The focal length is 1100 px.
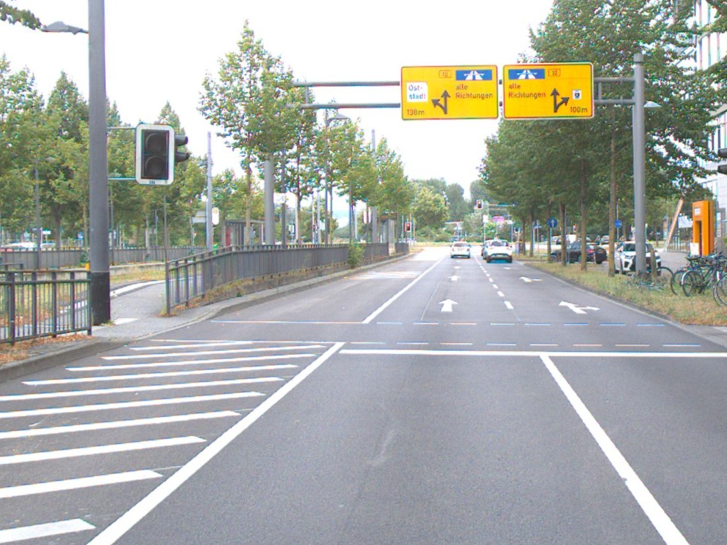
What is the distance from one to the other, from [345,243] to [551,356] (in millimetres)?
38481

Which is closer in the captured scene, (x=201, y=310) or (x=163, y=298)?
(x=201, y=310)

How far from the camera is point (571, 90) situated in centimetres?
3589

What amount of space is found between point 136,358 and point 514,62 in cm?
3065

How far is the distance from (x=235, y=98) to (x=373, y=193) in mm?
41775

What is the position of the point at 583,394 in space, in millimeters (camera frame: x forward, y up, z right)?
(11106, -1189, 2239)

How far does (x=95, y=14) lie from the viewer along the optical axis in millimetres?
19307

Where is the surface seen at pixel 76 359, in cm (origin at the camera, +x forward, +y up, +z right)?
(1432, -103, -357)

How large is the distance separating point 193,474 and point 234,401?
3268mm

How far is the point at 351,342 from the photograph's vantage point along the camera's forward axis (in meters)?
16.8

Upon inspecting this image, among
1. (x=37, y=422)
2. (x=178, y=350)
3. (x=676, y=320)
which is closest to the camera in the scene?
(x=37, y=422)

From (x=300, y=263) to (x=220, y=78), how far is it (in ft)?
26.8

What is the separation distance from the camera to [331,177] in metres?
52.2

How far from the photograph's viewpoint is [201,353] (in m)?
15.2

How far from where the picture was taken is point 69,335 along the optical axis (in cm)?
1750

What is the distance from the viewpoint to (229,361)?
14.3 meters

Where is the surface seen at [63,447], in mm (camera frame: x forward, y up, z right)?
(8529, -1244, -2223)

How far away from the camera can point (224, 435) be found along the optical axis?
8.92 m

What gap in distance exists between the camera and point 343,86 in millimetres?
36756

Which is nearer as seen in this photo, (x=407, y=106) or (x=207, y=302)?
(x=207, y=302)

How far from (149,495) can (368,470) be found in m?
1.46

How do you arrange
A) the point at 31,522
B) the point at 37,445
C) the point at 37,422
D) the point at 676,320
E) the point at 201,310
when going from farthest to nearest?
the point at 201,310 → the point at 676,320 → the point at 37,422 → the point at 37,445 → the point at 31,522

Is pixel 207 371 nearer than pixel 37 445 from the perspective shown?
No
